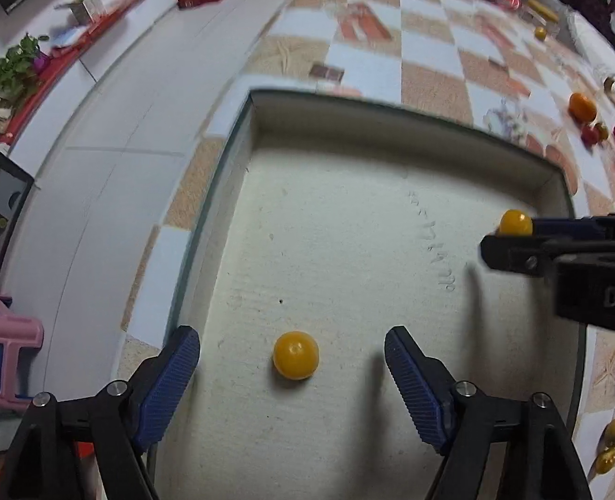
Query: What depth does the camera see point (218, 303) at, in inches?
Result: 5.4
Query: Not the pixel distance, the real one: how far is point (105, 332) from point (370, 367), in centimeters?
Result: 85.5
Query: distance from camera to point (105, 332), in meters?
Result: 0.677
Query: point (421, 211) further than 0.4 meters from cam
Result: no
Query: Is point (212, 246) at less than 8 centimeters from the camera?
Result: no
